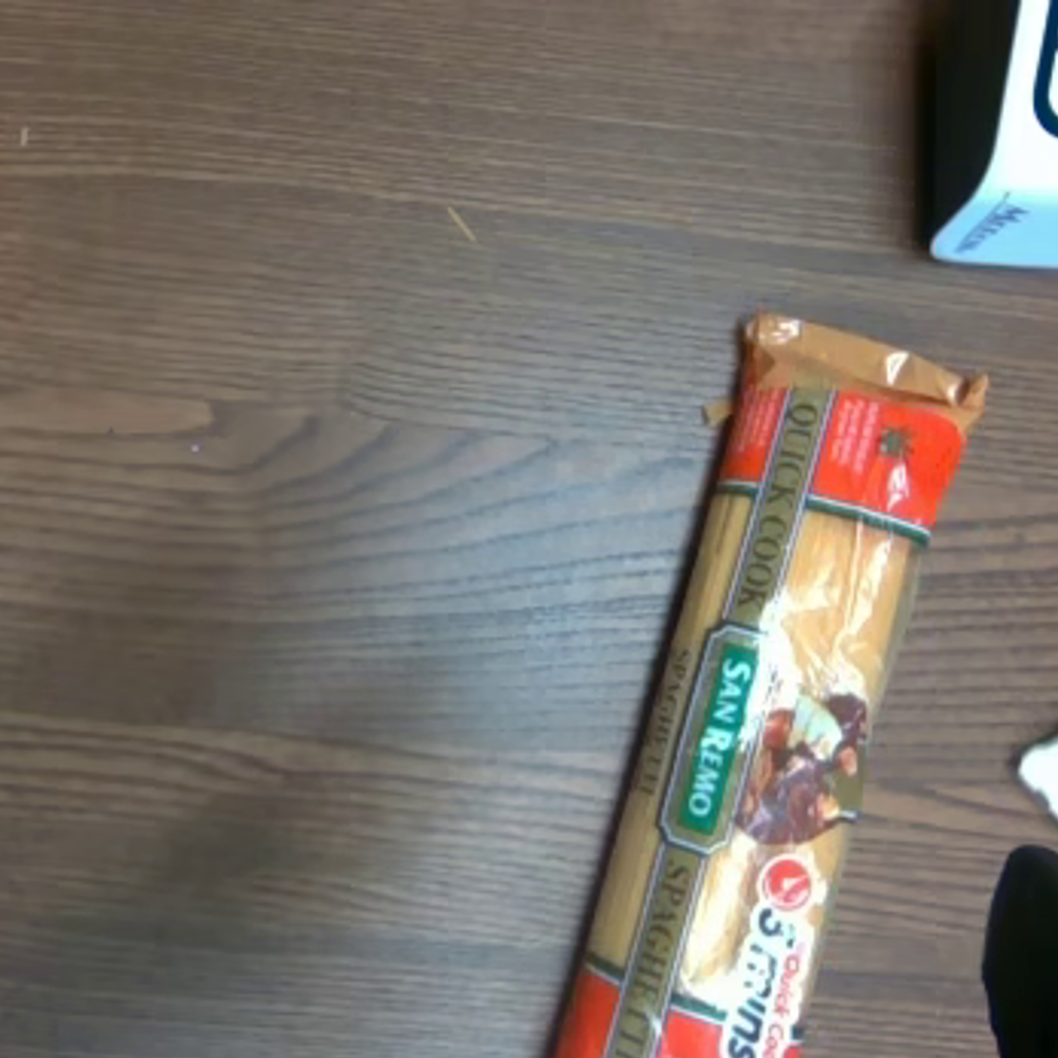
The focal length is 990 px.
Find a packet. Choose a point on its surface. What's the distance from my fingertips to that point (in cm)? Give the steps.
Where the fingertips would meet: pixel (444, 902), depth ≈ 9.5 cm
Packet: pixel (858, 413), depth ≈ 35.9 cm
Ahead = object depth - fingertip depth = 35.9 - 9.5 = 26.4 cm
Right of the fingertips ≈ 14.8 cm
Down from the fingertips ≈ -8.4 cm
Total distance = √(ahead² + right² + down²) = √(26.4² + 14.8² + (-8.4)²) = 31.4 cm
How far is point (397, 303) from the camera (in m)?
0.392
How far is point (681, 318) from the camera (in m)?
0.400
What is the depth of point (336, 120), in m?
0.396
